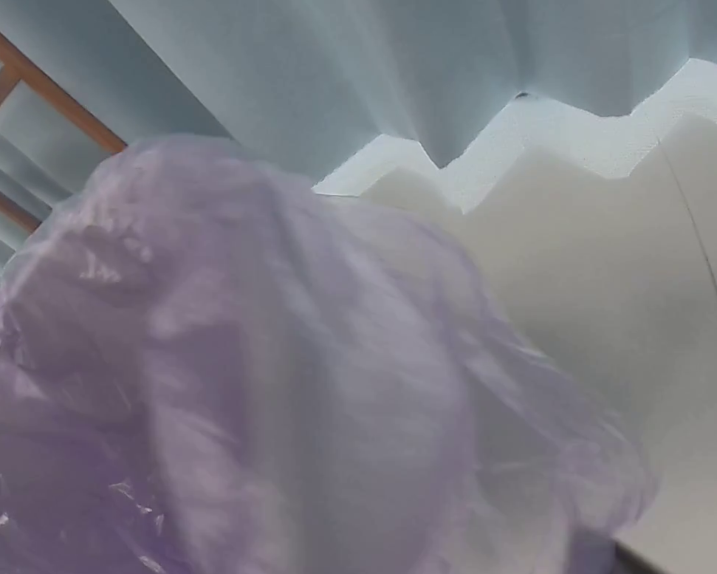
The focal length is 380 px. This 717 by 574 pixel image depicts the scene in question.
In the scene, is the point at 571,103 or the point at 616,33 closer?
the point at 616,33

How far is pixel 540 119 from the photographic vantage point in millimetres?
402

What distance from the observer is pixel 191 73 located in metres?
0.384

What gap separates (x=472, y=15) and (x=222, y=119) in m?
0.278

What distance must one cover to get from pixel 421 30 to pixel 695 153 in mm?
279

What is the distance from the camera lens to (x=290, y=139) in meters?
0.470

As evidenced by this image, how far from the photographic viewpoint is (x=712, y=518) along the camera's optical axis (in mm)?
137

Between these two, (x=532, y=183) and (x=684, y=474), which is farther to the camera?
(x=532, y=183)

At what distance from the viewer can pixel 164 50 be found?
35.9 cm

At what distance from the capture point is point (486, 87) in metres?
0.367

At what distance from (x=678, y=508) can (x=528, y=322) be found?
0.577 feet

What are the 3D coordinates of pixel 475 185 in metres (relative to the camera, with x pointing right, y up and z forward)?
(0.120, 0.111, 0.396)

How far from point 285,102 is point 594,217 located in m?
0.355

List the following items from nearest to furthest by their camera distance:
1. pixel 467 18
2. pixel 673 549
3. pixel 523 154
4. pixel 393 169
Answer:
pixel 673 549 → pixel 467 18 → pixel 523 154 → pixel 393 169

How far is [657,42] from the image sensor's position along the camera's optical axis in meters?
0.252

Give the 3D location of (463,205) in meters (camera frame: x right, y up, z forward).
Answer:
(0.105, 0.086, 0.390)

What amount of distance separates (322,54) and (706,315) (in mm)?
460

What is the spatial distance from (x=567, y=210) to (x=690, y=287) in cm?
13.2

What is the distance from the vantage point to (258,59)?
401mm

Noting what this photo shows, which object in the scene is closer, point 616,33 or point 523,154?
point 616,33

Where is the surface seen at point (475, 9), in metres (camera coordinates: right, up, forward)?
(0.093, 0.264, 0.317)

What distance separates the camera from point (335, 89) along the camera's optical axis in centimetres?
45.1

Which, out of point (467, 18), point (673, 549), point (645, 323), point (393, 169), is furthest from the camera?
point (393, 169)
